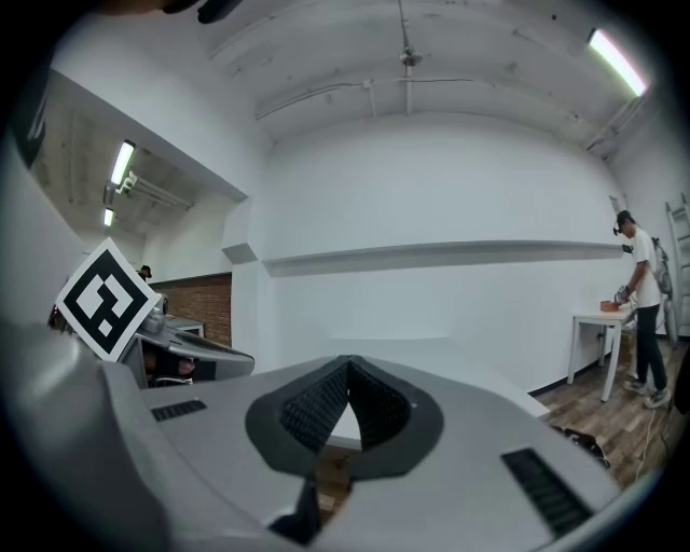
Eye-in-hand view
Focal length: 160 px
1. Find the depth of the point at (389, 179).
139 cm.
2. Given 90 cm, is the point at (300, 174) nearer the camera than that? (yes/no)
No.
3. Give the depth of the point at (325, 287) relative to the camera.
159 cm.
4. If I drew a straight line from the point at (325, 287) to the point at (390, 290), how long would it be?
63 cm.
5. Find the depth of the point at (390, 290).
142 cm.
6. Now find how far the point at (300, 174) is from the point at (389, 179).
102 cm.
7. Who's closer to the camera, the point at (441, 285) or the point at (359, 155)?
The point at (441, 285).
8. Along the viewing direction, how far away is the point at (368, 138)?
152 cm.
